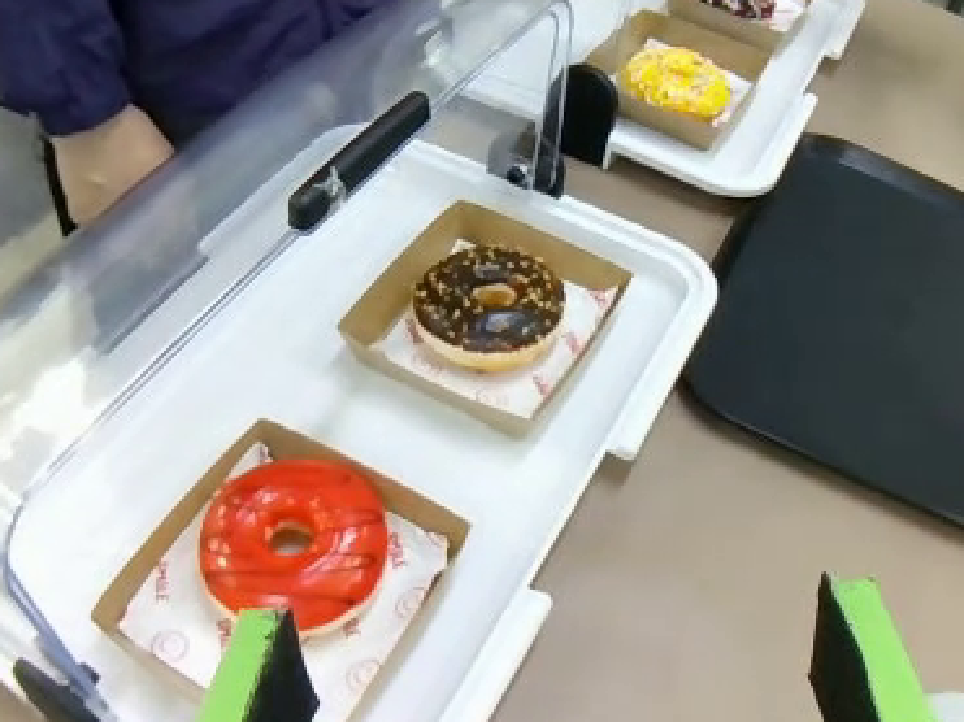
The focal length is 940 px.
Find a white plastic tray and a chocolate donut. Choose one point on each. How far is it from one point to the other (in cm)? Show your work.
White plastic tray: pixel (266, 359), depth ≈ 54.9 cm
Chocolate donut: pixel (492, 305), depth ≈ 57.0 cm
Offset in the image plane ≈ 13.8 cm
Depth offset = 57.0 − 54.9 = 2.1 cm
Total distance = √(offset in the image plane² + depth offset²) = √(13.8² + 2.1²) = 14.0 cm
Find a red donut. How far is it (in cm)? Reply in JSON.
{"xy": [294, 538], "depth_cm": 45.0}
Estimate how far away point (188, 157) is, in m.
0.414
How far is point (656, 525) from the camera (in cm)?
50.6
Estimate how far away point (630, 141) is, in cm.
71.0
